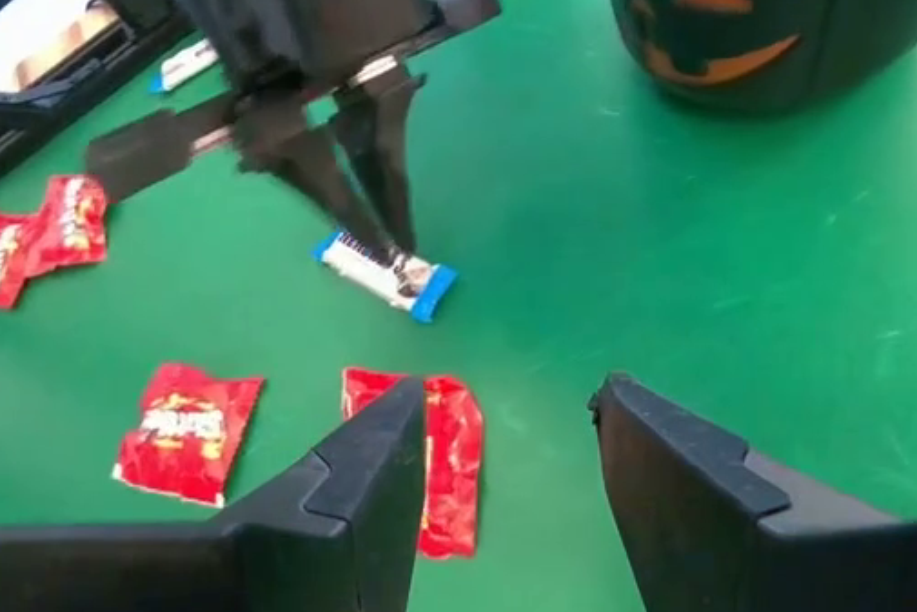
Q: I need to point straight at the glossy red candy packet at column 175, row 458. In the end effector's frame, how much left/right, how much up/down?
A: left 6.5 in, down 5.4 in
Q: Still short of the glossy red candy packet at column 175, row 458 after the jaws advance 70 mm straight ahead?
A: yes
